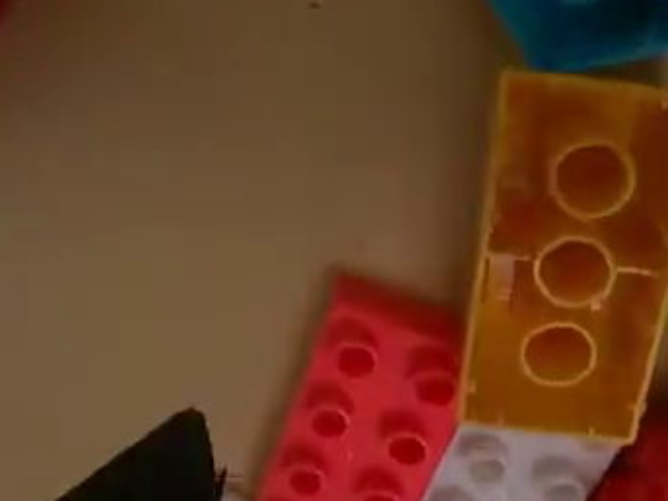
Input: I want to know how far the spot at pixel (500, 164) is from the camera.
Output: Around 11.5cm.
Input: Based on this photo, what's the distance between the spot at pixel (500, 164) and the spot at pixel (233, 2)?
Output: Around 5.5cm.
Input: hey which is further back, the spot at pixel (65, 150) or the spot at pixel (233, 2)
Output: The spot at pixel (65, 150).
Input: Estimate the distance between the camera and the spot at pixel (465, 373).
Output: Around 13.0cm.
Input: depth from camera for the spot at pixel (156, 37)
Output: Around 13.9cm.
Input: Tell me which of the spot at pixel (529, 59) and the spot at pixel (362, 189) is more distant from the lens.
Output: The spot at pixel (362, 189).
